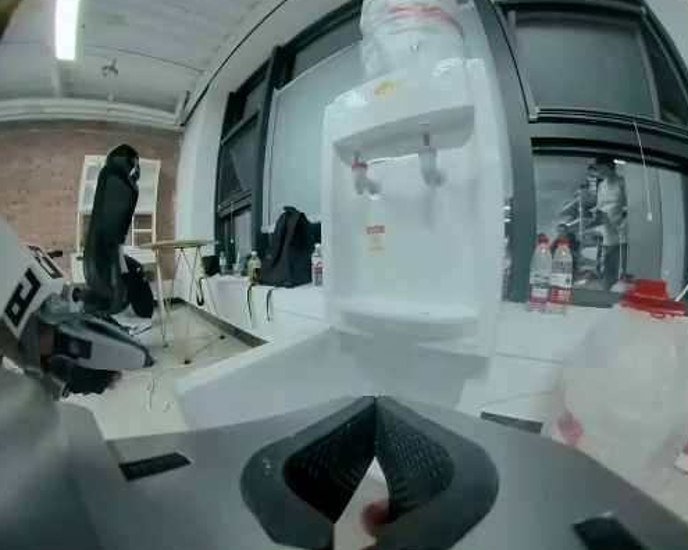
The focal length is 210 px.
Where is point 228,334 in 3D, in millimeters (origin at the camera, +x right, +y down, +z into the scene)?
(-888, 432, 1493)

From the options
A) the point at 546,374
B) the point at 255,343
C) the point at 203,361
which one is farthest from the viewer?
the point at 255,343

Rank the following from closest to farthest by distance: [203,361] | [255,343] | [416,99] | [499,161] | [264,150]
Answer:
1. [499,161]
2. [416,99]
3. [203,361]
4. [255,343]
5. [264,150]

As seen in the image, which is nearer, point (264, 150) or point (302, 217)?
point (302, 217)

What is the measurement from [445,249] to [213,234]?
8.368ft

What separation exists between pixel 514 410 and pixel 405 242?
55.9 centimetres

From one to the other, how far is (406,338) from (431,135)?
1.015 ft

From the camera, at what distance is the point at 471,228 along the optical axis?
249 millimetres

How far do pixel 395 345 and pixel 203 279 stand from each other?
6.658 ft

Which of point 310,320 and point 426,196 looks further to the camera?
point 310,320

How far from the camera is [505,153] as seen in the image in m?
0.620

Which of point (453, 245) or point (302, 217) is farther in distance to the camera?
point (302, 217)

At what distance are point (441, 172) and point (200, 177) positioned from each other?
8.707 feet

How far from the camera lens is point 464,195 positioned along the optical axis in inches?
10.07

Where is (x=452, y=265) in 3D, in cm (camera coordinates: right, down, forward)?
(15.2, -1.5, 27.1)

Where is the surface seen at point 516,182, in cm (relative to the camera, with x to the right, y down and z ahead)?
(59.2, -34.5, 56.6)

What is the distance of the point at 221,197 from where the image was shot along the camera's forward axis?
2184 mm

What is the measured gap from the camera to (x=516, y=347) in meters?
0.402

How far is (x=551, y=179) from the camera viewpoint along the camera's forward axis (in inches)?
20.90

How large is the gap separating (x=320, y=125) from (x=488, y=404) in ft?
5.466

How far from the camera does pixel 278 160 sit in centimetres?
153.7

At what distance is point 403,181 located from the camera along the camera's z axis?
0.317m

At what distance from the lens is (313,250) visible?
1239 millimetres
